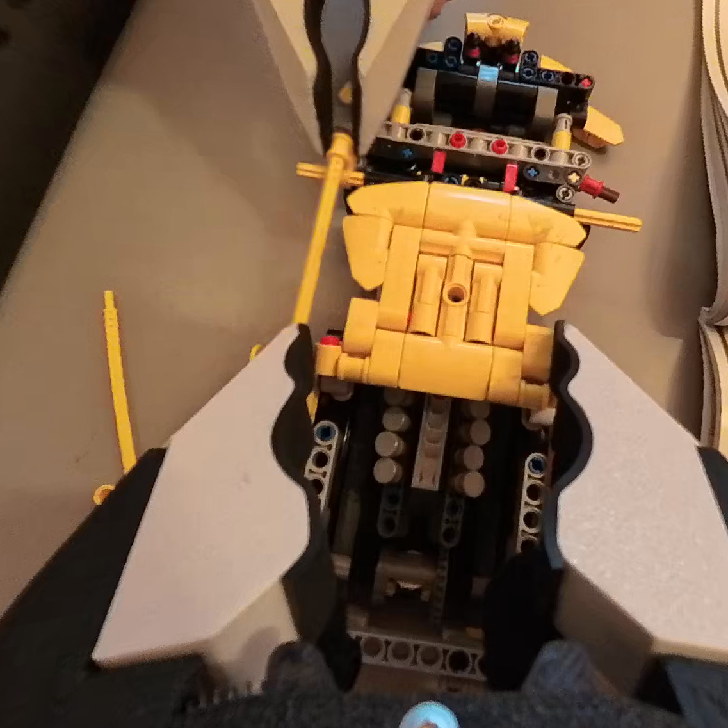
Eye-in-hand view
Question: In this picture, how far from the camera is the spot at (209, 365)?
Answer: About 21.3 cm.

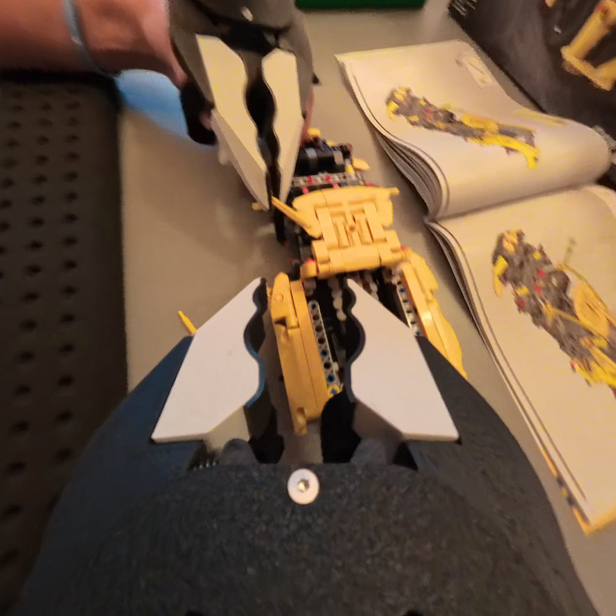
Question: In this picture, how far from the camera is the spot at (584, 95)?
Answer: About 28.5 cm.

